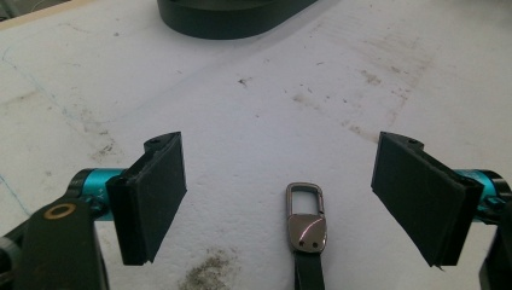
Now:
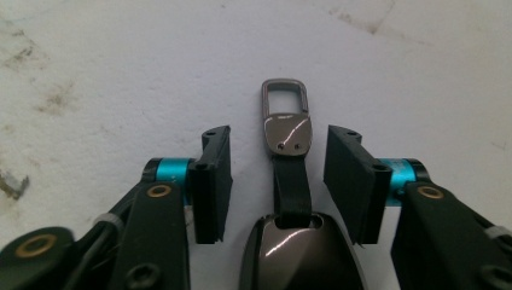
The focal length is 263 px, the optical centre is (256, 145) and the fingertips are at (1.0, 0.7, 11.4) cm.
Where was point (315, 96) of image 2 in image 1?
[330, 197]
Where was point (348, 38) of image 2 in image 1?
[357, 147]
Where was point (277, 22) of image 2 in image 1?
[299, 131]
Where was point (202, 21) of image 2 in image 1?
[240, 127]
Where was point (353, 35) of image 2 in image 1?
[361, 145]
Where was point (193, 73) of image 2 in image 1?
[232, 172]
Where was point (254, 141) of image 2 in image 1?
[279, 235]
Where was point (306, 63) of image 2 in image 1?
[322, 168]
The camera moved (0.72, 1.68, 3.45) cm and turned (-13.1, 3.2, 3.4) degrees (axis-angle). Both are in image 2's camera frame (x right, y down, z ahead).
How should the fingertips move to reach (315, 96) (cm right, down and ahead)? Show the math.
In image 1: (330, 197)
Lens distortion: small
Without the rotation = (330, 197) rotated by (13.1, -3.2, -3.4) degrees = (314, 132)
Disparity in y = 132 − 96 = 36 px
Pixels from centre = 132 − 145 = -13 px
Depth = (focal length × move down − pixels from centre × move ahead) / disparity = (263 × 1.68 − (-13) × 3.45) / 36 = (441.84 − (-44.85)) / 36 = 486.69 / 36 = 13.5 cm
Right of the camera = (x − centre x) × depth / focal length = (315 − 256) × 13.5 / 263 = 3.0 cm
Down from the camera = (y − centre y) × depth / focal length = (96 − 145) × 13.5 / 263 = -2.5 cm
From the fingertips = (right, down, depth) − fingertips = (3.0, -2.5, 13.5) − (1.0, 0.7, 11.4) = (2.0, -3.2, 2.1) cm
Between the fingers? no
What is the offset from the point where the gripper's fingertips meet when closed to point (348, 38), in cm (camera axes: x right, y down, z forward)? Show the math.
In image 1: (357, 147)
Lens distortion: small
Without the rotation = (357, 147) rotated by (13.1, -3.2, -3.4) degrees = (341, 81)
Disparity in y = 81 − 38 = 43 px
Pixels from centre = 81 − 145 = -64 px
Depth = (focal length × move down − pixels from centre × move ahead) / disparity = (263 × 1.68 − (-64) × 3.45) / 43 = (441.84 − (-220.8)) / 43 = 662.64 / 43 = 15.4 cm
Right of the camera = (x − centre x) × depth / focal length = (348 − 256) × 15.4 / 263 = 5.4 cm
Down from the camera = (y − centre y) × depth / focal length = (38 − 145) × 15.4 / 263 = -6.3 cm
From the fingertips = (right, down, depth) − fingertips = (5.4, -6.3, 15.4) − (1.0, 0.7, 11.4) = (4.4, -7.0, 4.0) cm
Between the fingers? no
